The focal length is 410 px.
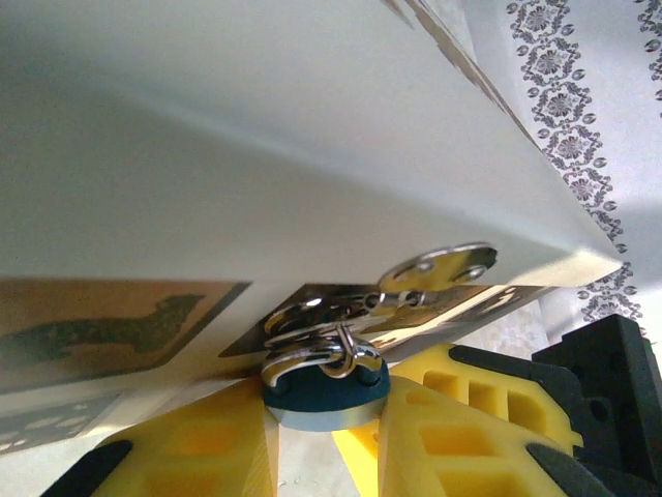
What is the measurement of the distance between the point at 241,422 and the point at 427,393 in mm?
37

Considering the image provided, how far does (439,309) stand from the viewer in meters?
0.098

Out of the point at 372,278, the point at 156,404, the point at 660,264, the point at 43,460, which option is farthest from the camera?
the point at 660,264

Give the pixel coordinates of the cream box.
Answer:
(259, 155)

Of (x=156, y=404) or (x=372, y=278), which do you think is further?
(x=156, y=404)

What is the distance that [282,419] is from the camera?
0.255ft

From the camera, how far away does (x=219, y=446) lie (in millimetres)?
72

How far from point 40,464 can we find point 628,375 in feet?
0.601

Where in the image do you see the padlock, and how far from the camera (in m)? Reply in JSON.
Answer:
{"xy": [323, 388], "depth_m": 0.078}

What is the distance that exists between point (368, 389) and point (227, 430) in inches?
1.08

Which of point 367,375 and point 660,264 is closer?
point 367,375

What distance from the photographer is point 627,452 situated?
115mm

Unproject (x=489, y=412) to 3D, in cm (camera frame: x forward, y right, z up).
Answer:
(11.5, 4.7, -4.6)

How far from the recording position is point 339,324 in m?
0.072

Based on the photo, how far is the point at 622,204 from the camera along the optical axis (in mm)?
531

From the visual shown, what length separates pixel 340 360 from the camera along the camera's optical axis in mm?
73

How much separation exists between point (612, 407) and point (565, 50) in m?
0.565

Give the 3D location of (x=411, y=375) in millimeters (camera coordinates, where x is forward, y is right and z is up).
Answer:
(120, 26, -36)

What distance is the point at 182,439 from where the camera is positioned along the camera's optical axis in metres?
0.069
